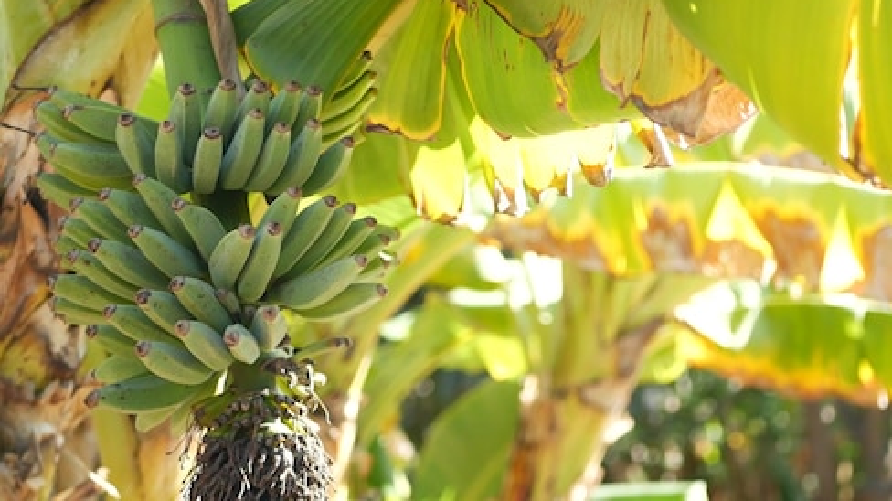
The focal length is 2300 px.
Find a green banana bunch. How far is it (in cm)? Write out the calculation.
Position in the image: (187, 253)
Edges: (70, 322), (373, 92)
Span in pixels = sqrt((373 - 70)**2 + (322 - 92)**2) = 380 px
Real span ~ 41.3 cm
Distance = focal length * real span / span in pixels = 2300 * 41.3 / 380 = 250.0 cm
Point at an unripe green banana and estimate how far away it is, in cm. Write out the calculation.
Position in the image: (143, 395)
Edges: (84, 399), (209, 390)
Span in pixels = sqrt((209 - 84)**2 + (399 - 390)**2) = 125 px
Real span ~ 13.5 cm
Distance = focal length * real span / span in pixels = 2300 * 13.5 / 125 = 248.4 cm
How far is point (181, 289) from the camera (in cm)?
239.4
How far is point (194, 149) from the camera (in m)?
2.516
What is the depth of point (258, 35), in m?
2.753
